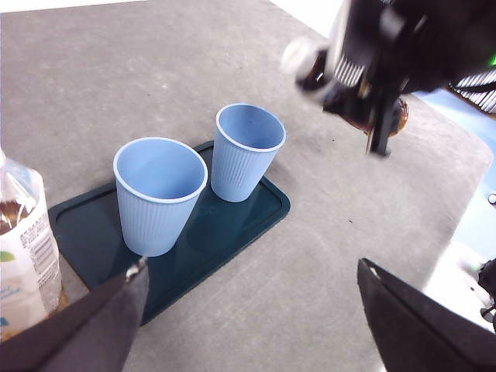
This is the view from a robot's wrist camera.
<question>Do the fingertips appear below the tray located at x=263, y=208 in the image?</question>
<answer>yes</answer>
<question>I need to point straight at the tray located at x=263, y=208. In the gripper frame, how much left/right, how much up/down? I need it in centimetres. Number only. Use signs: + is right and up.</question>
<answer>(1.3, -12.5)</answer>
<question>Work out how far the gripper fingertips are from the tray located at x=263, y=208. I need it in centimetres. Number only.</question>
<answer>35.4</answer>
